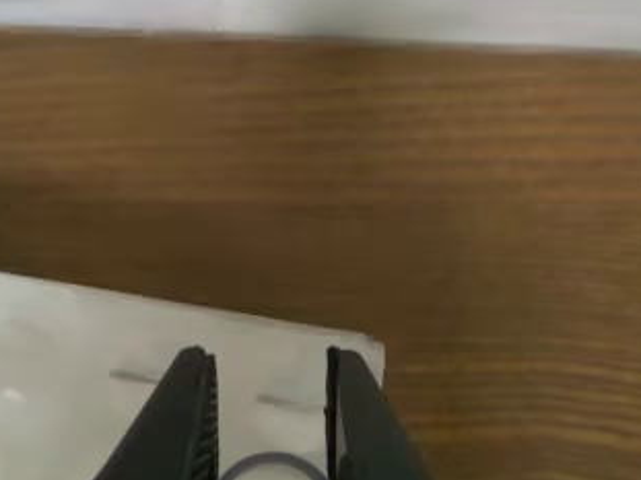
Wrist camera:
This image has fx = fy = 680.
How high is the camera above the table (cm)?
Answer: It's 22.8cm up.
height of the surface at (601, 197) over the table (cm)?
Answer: Its height is 0.0cm.
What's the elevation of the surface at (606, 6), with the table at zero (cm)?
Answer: It's 2.7cm up.
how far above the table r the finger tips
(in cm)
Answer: The drop is 12.6cm.
